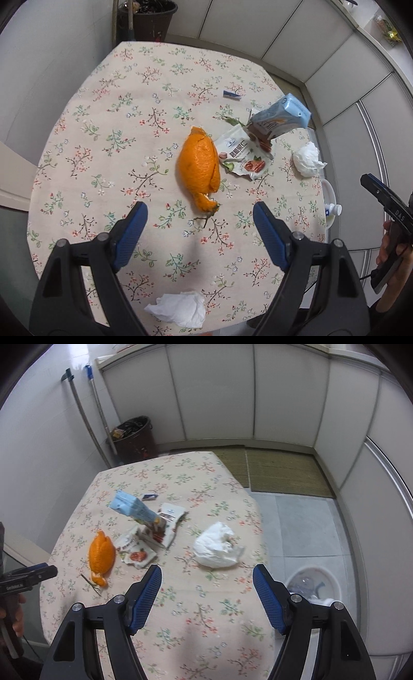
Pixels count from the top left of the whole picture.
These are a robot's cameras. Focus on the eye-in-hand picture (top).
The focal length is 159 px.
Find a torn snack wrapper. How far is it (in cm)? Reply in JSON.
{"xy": [242, 159], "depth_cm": 25.8}
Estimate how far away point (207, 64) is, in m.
0.342
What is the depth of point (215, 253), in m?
0.211
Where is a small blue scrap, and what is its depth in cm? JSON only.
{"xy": [232, 95], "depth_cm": 31.8}
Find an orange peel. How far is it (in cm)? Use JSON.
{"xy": [200, 165], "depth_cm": 20.2}
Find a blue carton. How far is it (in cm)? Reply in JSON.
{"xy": [281, 120], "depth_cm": 20.9}
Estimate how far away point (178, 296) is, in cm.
15.6
